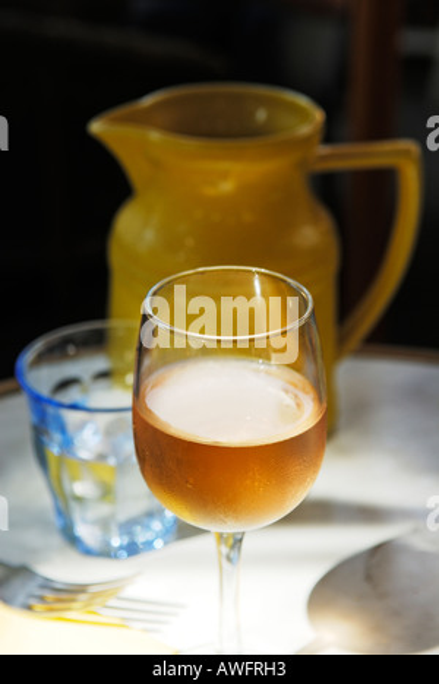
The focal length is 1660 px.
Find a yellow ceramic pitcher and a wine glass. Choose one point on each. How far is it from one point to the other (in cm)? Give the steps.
Yellow ceramic pitcher: at (245, 198), depth ≈ 79.2 cm
Wine glass: at (230, 407), depth ≈ 66.4 cm
Offset across the image ≈ 9.5 cm
Depth offset = 79.2 - 66.4 = 12.8 cm
Distance = sqrt(offset across the image^2 + depth offset^2) = sqrt(9.5^2 + 12.8^2) = 15.9 cm
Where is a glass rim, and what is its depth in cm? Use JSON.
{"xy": [230, 336], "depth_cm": 63.9}
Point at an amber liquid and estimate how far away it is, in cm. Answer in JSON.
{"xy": [229, 442], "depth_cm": 64.0}
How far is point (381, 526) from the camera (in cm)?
77.8
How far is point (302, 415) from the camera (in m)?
0.662
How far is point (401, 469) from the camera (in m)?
0.821
